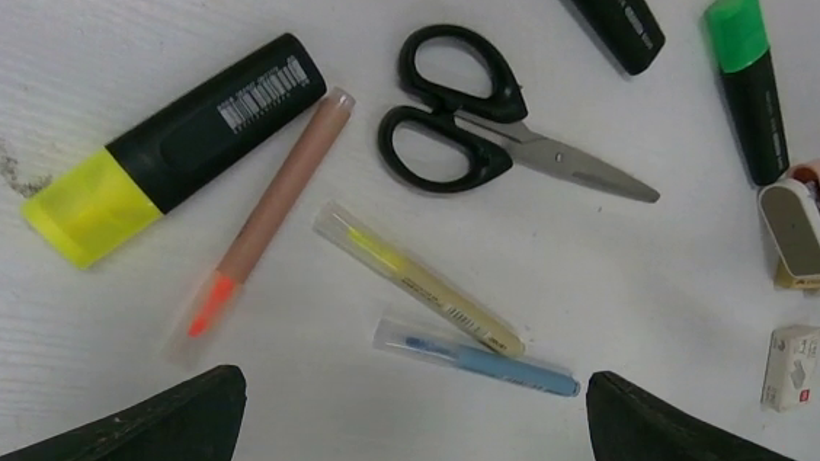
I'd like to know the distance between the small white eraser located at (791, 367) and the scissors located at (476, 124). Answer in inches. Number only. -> 11.0
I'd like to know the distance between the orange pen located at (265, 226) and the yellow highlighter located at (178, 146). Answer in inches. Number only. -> 1.6
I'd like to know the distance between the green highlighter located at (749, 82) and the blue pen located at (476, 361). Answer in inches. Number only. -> 7.7
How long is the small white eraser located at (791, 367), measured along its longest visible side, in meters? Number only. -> 0.060
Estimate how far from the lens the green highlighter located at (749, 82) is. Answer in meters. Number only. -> 0.282
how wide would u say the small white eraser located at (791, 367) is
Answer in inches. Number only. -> 1.2
